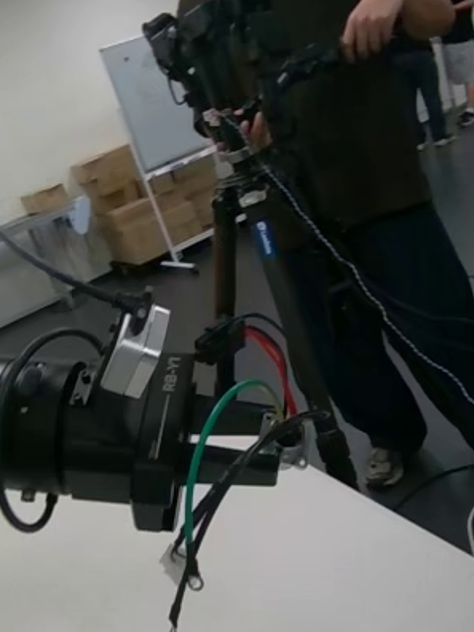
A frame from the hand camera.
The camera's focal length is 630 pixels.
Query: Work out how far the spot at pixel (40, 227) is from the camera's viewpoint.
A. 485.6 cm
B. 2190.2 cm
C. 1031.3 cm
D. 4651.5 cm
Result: A
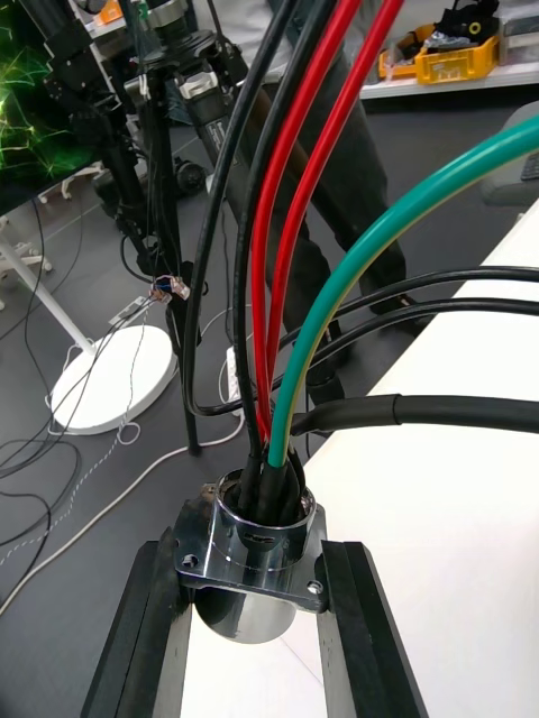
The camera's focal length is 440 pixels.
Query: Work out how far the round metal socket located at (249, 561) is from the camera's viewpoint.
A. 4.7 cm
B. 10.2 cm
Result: B
